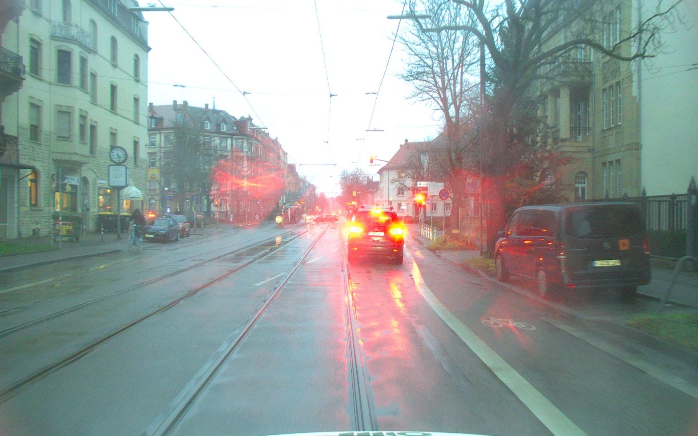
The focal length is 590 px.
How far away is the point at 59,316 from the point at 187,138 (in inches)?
2527

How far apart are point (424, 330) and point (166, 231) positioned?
2924 cm

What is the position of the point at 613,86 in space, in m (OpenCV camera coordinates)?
(14.38, -6.80, 32.69)

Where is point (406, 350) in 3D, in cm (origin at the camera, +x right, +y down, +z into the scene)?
(60, 149, 674)

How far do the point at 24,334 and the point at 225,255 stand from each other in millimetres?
14421

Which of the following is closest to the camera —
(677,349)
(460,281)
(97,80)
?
(677,349)

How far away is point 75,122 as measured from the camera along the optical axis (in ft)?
115

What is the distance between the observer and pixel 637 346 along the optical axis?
7631 millimetres

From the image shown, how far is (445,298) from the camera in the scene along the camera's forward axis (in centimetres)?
1137

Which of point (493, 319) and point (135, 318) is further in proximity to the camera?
point (493, 319)

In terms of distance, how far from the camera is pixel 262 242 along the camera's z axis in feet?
199

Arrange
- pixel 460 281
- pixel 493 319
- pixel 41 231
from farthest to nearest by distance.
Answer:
pixel 41 231 → pixel 460 281 → pixel 493 319

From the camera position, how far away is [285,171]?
6095 centimetres

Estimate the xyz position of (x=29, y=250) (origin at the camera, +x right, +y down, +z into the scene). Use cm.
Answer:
(-1208, 126, 2178)

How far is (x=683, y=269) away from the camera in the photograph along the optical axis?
28.6 feet

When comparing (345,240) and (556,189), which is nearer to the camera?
(345,240)

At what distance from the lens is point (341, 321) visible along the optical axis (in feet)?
28.3

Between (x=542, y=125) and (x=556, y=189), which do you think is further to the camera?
(x=542, y=125)

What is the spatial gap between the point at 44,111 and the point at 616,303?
108 ft

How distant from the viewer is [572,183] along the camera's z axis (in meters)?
34.7

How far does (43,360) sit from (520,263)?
8263mm

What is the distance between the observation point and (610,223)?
36.7ft

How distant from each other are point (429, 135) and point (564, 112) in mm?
15010
